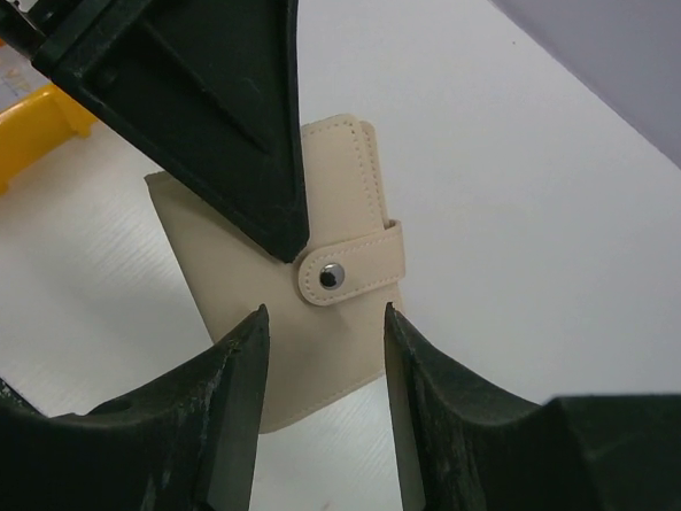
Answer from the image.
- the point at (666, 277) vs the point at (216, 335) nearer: point at (216, 335)
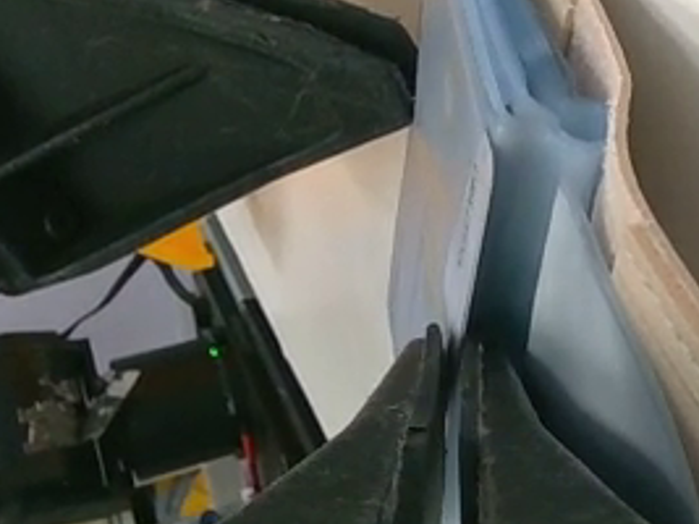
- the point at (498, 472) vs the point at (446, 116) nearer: point at (498, 472)
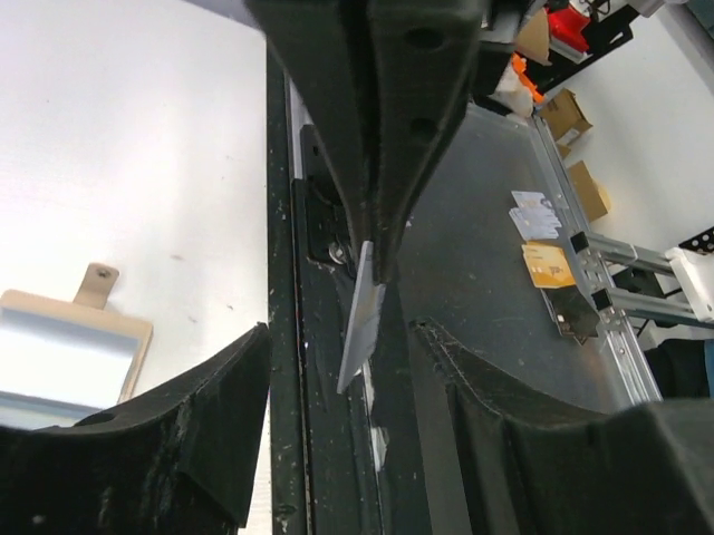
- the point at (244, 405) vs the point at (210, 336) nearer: point at (244, 405)
